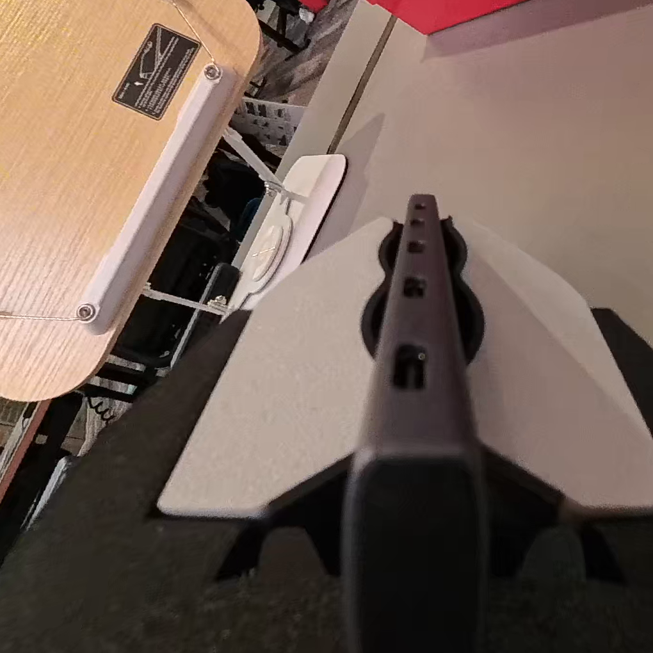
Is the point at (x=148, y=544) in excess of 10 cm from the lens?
Nope.
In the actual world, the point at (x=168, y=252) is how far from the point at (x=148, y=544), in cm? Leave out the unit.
180.4
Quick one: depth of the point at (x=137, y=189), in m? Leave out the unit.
0.407
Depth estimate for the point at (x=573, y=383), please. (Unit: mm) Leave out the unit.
75
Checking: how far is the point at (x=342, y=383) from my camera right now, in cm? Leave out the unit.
8.2
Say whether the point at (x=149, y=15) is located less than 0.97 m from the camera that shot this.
Yep.
